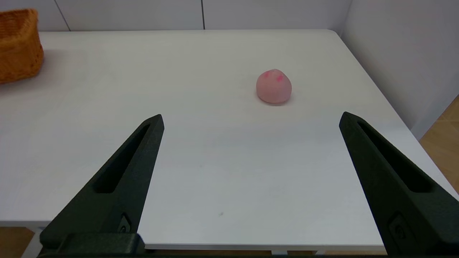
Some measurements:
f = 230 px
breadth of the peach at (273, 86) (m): 0.060
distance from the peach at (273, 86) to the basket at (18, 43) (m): 0.463
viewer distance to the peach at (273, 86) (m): 0.380
